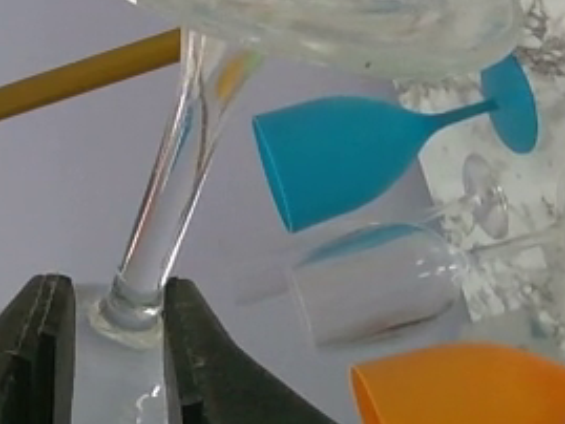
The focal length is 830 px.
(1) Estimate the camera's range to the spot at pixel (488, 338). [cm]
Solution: around 65.2 cm
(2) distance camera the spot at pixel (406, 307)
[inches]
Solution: around 19.0 in
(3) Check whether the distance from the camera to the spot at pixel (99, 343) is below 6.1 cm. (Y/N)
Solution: N
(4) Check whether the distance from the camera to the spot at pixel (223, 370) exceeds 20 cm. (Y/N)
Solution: N
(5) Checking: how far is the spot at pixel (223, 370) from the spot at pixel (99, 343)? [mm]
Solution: around 45 mm
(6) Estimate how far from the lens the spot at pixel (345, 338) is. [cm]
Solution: around 47.9 cm
